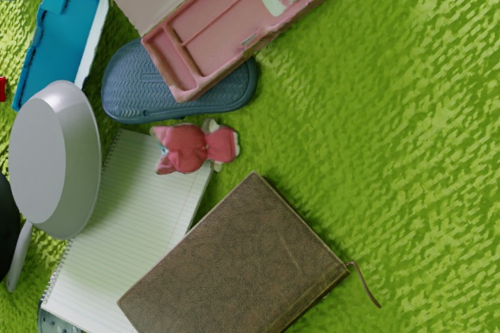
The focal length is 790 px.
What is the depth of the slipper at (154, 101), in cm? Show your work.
Opposite edges: (103, 75), (252, 98)
Physical span across the view ~ 17.7 cm
Apparent span = sqrt((252 - 103)**2 + (98 - 75)**2) = 151 px
Depth = focal length * physical span / apparent span = 790 * 17.7 / 151 = 92.6 cm
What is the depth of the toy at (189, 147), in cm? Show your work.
Opposite edges: (157, 162), (240, 152)
Physical span across the view ~ 9.7 cm
Apparent span = sqrt((240 - 157)**2 + (162 - 152)**2) = 84 px
Depth = focal length * physical span / apparent span = 790 * 9.7 / 84 = 91.2 cm
